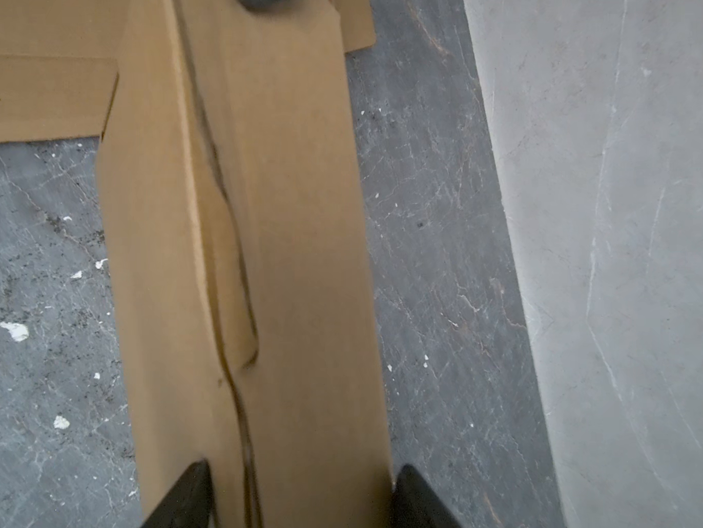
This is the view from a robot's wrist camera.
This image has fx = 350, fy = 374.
gripper line to the brown cardboard box at <209, 88>, vertical (wrist cam) (centimeters; positive means up) ... +8.9
lateral gap from the fingertips to the brown cardboard box at <209, 88> (centimeters; use signs: + is right) ... -1.8
TCP to the brown cardboard box at <209, 88> along tool axis (centimeters) ... 1.9
